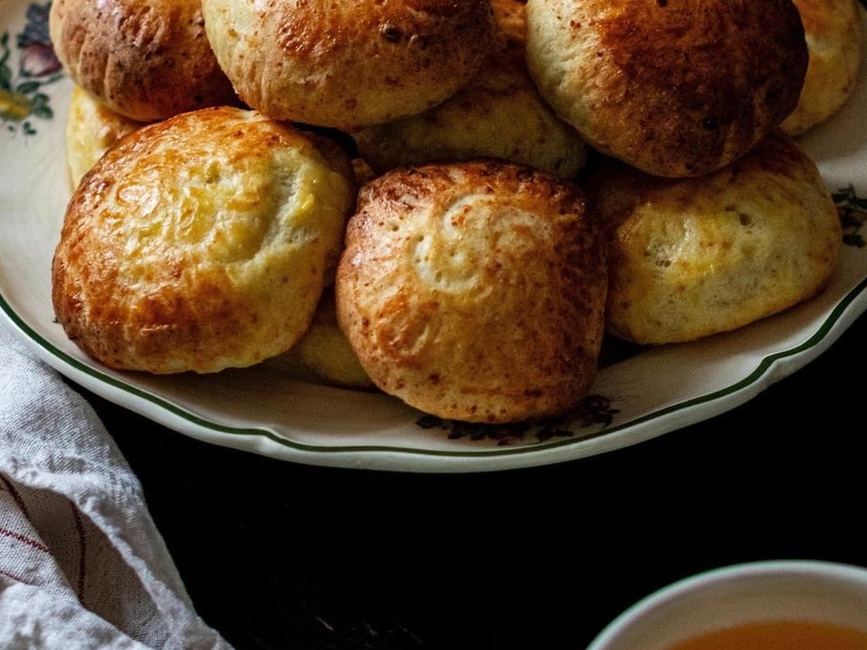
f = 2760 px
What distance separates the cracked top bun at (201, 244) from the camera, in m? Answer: About 0.716 m.
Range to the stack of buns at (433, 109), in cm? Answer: About 73.8 cm.
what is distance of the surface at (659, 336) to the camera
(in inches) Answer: About 28.8 in.
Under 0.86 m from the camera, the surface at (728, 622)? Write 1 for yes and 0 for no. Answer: 1
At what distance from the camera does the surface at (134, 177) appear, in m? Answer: About 0.733 m.
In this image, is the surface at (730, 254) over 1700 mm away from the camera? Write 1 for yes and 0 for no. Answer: 0
